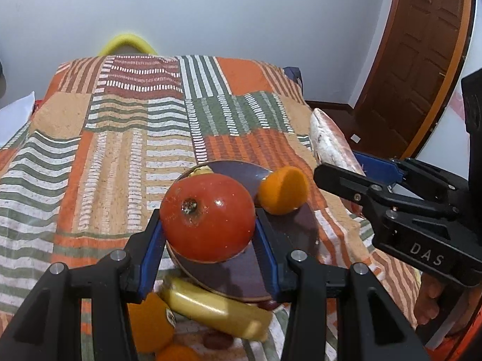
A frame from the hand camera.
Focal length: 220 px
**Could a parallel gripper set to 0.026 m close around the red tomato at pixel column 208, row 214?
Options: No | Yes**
No

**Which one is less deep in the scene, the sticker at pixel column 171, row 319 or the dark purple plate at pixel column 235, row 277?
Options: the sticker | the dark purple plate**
the sticker

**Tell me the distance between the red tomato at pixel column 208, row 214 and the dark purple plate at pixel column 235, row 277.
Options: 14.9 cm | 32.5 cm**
14.9 cm

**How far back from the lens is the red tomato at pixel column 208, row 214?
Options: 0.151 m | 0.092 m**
0.092 m

